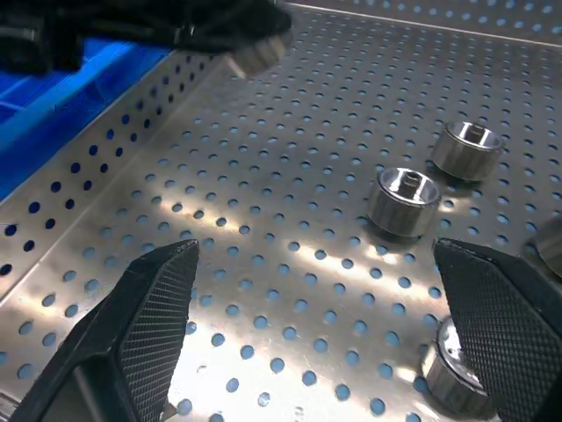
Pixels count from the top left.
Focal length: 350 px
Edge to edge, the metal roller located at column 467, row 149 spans 1.4 inches.
